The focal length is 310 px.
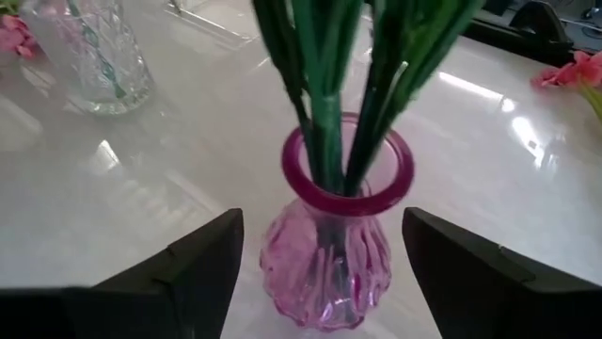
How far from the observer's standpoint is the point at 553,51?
1.052 feet

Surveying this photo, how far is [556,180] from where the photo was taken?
22.5 centimetres

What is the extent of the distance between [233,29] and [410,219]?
0.351 m

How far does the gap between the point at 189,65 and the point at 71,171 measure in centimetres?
15.7

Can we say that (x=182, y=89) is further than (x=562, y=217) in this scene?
Yes

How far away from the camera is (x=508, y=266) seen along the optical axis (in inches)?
2.48

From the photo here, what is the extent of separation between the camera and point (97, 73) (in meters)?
0.252

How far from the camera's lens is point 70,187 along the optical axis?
0.229 meters

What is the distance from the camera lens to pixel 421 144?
251 mm

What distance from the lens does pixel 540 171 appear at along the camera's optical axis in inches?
9.06

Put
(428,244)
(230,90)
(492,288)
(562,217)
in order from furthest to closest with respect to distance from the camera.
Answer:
1. (230,90)
2. (562,217)
3. (428,244)
4. (492,288)

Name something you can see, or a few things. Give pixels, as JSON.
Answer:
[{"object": "pink vase", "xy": [328, 254]}]

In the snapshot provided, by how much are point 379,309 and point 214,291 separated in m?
0.135

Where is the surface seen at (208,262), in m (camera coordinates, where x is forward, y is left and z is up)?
(0.064, 0.020, -0.020)

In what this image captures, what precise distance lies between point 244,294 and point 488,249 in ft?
0.478

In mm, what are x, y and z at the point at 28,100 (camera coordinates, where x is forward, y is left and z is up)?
(293, 265, 67)

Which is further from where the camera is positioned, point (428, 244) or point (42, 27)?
point (42, 27)

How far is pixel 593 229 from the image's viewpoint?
0.199 meters
